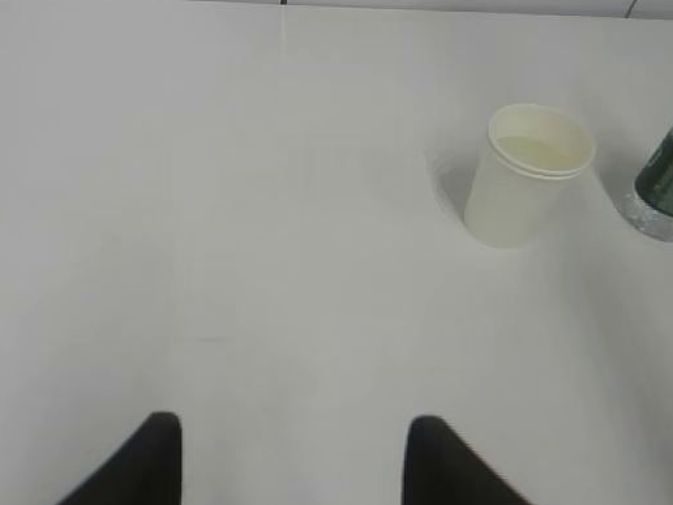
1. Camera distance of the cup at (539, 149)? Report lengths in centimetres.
45.7 cm, roughly.
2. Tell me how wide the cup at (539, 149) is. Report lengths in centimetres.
That'd be about 6.0 cm.
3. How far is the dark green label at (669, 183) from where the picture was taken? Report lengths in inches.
Estimated at 18.3 in.
